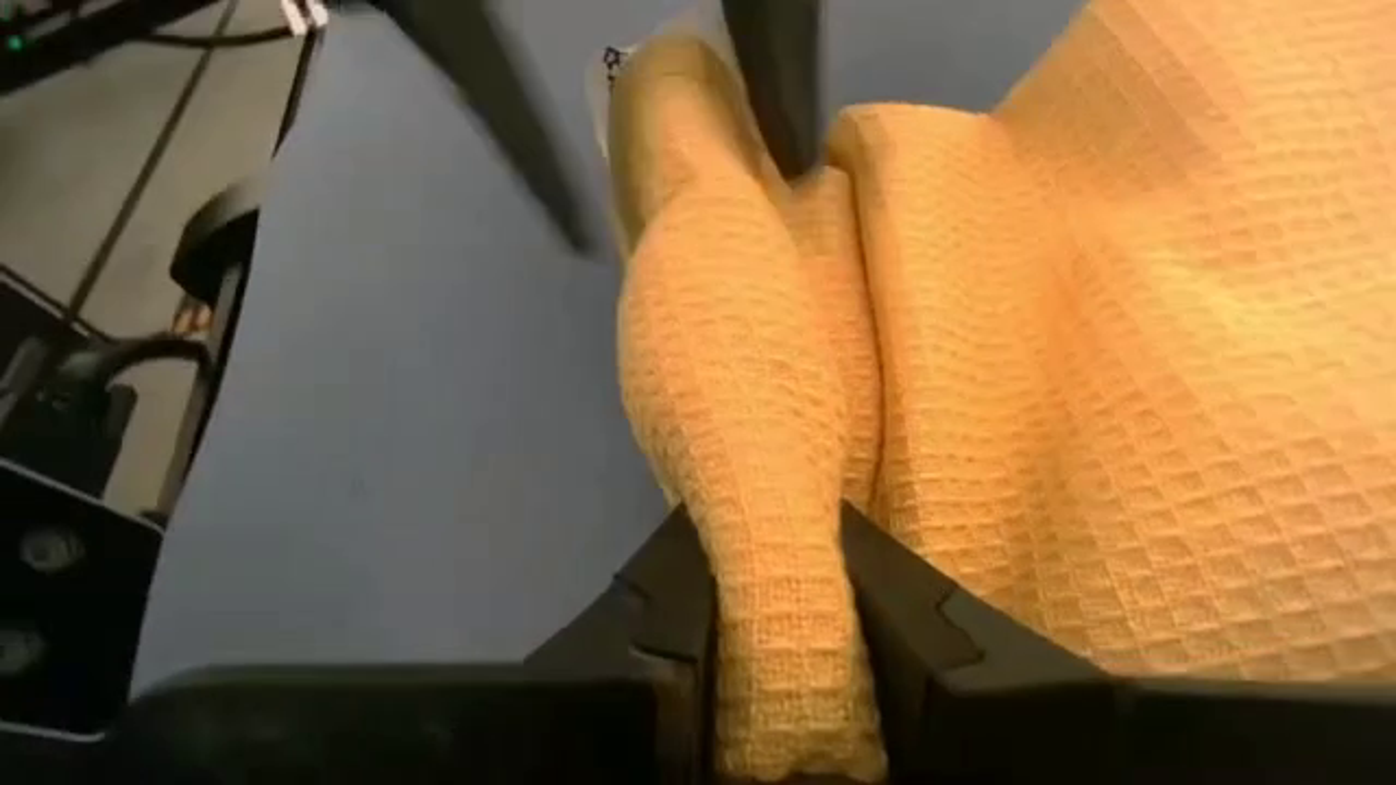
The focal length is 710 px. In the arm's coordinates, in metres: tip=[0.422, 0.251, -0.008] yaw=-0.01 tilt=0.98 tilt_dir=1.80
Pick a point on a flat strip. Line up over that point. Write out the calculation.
Flat strip: pixel (1135, 347)
Going straight down, the gripper lands at: (767, 515)
Offset right in the picture ≈ 0.059 m
Offset up in the picture ≈ 0.021 m
Picture right, in the arm's axes = (cos(yaw), sin(yaw)) = (cos(-0.01), sin(-0.01)) = (1.000, -0.010)
Picture up, in the arm's axes = (-sin(yaw), cos(yaw)) = (0.010, 1.000)
Move = offset right × picture right + offset up × picture up = 0.059 × (1.000, -0.010) + 0.021 × (0.010, 1.000) = (0.059, 0.020) m
New position = tip + move = (0.422, 0.251) + (0.059, 0.020) = (0.481, 0.271) m
Length of the move = √(0.059² + 0.020²) = 0.062 m
Lined up before the move (within 0.02 m)? 0.062 ≥ 0.02, so no
